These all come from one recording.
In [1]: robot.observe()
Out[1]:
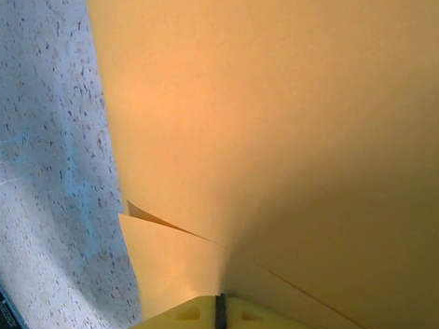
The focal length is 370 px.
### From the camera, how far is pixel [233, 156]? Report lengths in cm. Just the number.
8

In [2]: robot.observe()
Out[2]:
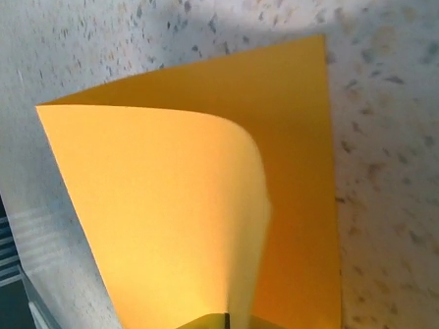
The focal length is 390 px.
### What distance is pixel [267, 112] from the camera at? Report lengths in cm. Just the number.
9

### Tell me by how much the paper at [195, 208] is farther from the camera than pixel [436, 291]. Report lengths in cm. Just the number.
4

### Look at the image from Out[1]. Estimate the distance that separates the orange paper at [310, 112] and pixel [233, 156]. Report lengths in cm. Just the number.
2

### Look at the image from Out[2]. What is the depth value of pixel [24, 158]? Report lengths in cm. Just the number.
36

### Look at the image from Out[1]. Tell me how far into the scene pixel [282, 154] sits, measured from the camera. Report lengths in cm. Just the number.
7

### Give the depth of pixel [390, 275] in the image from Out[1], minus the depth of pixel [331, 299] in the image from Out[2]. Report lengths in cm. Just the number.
-3

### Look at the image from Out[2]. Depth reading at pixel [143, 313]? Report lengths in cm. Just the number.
14

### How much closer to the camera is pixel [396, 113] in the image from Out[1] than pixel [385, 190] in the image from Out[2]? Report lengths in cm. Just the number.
2

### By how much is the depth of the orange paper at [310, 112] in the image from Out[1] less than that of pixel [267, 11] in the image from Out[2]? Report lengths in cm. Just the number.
3

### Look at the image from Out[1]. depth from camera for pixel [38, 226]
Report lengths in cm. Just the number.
21

